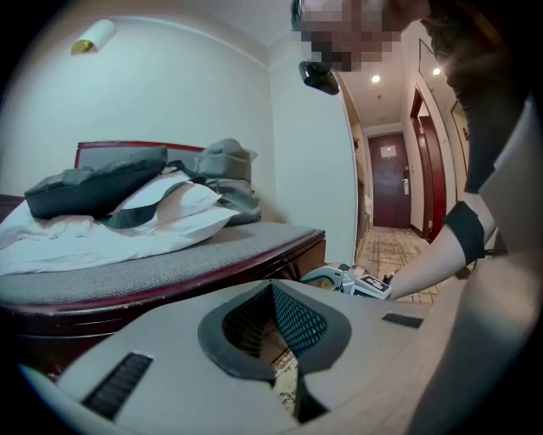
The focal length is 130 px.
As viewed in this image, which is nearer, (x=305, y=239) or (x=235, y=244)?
(x=235, y=244)

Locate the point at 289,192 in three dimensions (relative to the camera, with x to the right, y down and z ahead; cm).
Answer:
(18.6, -19.5, 106.0)

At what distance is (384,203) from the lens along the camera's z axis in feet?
6.991

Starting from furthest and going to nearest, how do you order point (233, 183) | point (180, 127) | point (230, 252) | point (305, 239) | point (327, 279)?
point (180, 127), point (233, 183), point (305, 239), point (327, 279), point (230, 252)

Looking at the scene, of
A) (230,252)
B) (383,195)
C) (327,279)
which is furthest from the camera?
(383,195)

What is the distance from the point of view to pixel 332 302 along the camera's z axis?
67 millimetres

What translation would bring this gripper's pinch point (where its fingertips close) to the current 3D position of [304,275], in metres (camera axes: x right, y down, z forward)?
(0.093, 0.114, 0.221)

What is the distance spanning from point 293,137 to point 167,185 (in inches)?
40.30

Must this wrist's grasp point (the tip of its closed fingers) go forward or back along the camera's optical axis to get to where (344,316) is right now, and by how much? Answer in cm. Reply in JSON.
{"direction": "back", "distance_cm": 5.9}

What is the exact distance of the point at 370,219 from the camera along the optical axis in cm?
234.3

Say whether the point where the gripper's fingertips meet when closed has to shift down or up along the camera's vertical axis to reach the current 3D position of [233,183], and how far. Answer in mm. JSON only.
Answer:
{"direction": "up", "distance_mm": 175}

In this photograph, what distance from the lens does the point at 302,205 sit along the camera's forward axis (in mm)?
991

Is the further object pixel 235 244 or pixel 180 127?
pixel 180 127

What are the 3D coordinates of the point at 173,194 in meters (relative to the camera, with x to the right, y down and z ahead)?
(-0.206, -0.045, 0.243)

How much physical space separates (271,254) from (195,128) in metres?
0.819

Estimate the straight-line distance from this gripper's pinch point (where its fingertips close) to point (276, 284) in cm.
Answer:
1.2

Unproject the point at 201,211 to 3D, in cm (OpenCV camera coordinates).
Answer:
(-14.8, -0.8, 26.9)

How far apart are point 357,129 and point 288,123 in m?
1.901

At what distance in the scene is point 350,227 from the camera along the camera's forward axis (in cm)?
75.8

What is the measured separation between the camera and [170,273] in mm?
149

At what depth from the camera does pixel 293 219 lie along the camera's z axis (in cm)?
106.8

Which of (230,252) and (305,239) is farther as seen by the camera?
(305,239)

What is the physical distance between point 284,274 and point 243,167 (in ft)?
1.403

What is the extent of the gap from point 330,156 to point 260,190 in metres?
0.579

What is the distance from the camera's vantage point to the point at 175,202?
9.43 inches

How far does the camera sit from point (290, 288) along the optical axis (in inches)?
3.60

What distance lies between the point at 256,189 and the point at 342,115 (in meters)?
0.835
